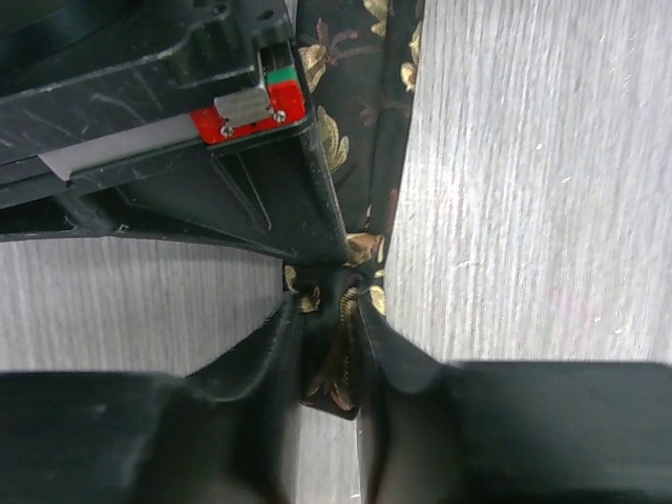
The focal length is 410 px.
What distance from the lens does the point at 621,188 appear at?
0.568 feet

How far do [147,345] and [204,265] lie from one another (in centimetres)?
4.3

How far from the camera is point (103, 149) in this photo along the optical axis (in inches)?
3.05

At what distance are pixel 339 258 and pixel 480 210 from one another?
0.064 meters

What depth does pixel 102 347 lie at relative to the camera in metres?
0.171

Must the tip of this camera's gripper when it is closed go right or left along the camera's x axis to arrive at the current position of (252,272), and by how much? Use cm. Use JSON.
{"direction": "left", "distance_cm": 3.1}

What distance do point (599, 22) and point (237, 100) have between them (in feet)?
0.533

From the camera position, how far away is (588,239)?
0.580ft

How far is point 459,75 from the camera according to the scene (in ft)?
0.524

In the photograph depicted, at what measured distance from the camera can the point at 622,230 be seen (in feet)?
0.580

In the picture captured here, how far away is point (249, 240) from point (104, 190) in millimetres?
45

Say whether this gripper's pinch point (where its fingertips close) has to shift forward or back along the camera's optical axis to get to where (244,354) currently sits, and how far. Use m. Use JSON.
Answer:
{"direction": "back", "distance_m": 0.059}

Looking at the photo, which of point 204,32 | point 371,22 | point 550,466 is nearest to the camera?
point 550,466

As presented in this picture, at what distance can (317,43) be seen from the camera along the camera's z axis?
0.469ft

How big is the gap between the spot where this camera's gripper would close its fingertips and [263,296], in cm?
3.5

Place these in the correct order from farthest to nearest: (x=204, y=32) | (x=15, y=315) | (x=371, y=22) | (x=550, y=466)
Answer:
(x=15, y=315)
(x=371, y=22)
(x=204, y=32)
(x=550, y=466)

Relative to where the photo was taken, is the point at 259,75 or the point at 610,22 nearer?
the point at 259,75

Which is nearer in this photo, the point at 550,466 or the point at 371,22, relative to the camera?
the point at 550,466

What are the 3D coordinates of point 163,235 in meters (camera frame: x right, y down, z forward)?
(-0.049, -0.005, 0.116)

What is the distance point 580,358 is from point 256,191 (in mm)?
166

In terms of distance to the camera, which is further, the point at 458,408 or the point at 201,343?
the point at 201,343

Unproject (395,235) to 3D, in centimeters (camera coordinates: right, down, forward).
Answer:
(2.4, -0.8, 17.1)

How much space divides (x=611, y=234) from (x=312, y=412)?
0.499 feet

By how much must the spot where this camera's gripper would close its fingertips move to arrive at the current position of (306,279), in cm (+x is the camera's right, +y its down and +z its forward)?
(-0.8, -0.8, 0.8)

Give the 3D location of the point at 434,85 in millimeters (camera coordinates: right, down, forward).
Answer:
(38, -66, 160)

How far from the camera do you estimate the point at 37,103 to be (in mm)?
63

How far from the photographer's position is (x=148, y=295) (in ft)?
0.552
